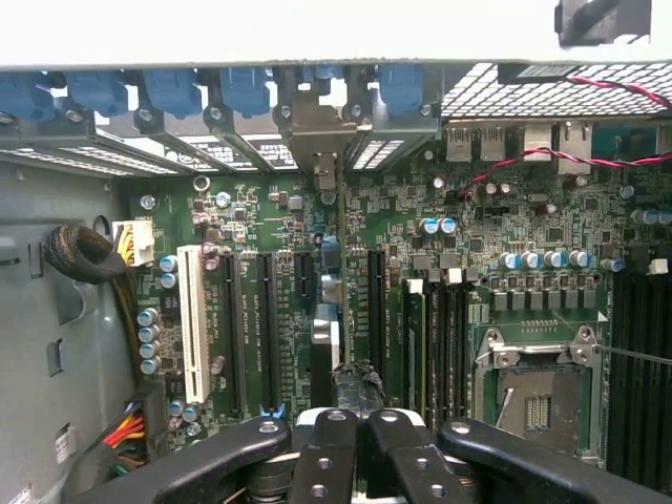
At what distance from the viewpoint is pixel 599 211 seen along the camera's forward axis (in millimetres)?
236

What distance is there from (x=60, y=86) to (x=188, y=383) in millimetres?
161

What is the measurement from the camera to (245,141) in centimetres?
14.1

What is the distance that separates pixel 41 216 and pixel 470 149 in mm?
203

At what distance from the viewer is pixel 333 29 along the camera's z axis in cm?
7.9

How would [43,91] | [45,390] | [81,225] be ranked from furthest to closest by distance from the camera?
[81,225] → [45,390] → [43,91]

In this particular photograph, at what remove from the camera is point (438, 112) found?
0.122 m

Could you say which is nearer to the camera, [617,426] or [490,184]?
[490,184]

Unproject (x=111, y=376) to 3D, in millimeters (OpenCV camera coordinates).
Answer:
(-119, 64, 218)

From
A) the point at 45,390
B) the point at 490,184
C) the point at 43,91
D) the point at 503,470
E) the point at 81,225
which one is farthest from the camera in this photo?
the point at 490,184

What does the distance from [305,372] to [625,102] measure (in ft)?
0.670

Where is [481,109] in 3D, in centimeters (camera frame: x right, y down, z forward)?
(6.4, -6.5, 18.1)

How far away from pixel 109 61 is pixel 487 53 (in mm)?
74

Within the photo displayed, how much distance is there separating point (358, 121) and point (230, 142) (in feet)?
0.149

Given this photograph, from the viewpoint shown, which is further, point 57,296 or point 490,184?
point 490,184

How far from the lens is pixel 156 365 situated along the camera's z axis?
0.231 m

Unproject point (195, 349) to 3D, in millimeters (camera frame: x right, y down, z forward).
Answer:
(-76, 50, 225)

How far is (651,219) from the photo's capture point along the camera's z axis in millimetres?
231

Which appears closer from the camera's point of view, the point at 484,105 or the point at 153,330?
the point at 484,105

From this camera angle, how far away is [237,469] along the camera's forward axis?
86 mm

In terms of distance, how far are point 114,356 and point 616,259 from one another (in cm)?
28.6

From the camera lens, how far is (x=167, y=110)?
11.3 centimetres

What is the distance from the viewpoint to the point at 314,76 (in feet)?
0.381
